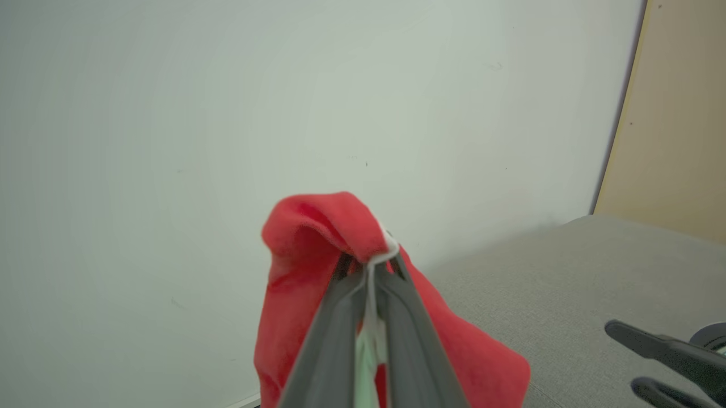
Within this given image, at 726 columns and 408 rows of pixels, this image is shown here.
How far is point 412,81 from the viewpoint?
63.7 cm

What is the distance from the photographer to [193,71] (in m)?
0.425

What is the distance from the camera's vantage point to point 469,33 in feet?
2.239

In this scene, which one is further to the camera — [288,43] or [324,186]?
[324,186]

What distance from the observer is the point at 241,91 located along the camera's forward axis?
468mm

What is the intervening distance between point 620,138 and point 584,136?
205 mm

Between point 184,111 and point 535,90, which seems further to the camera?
point 535,90

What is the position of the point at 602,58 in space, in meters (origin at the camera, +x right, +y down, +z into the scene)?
(0.954, -0.629, 1.050)

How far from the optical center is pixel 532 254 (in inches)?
29.51

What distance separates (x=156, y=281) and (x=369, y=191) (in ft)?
1.482

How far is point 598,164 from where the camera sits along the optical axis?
1301 millimetres

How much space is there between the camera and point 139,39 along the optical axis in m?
0.381

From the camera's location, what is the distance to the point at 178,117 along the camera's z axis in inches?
16.93

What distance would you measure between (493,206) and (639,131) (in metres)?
0.785

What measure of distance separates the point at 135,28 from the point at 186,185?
235 millimetres

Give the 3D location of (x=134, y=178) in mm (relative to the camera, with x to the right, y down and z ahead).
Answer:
(-356, -58, 419)

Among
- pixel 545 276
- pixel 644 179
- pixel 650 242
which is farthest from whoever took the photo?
pixel 644 179

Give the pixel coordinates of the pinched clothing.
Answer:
(306, 249)
